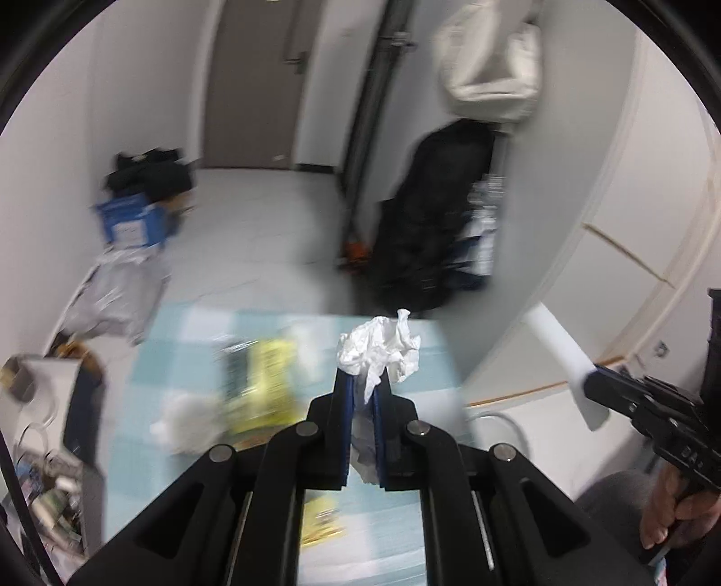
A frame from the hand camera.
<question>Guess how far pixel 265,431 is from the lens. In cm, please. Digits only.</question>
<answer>26.1</answer>
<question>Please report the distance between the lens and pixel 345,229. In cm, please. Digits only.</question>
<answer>104.4</answer>
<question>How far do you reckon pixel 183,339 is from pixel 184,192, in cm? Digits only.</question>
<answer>114.3</answer>
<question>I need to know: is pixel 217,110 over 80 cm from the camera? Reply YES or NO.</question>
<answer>YES</answer>
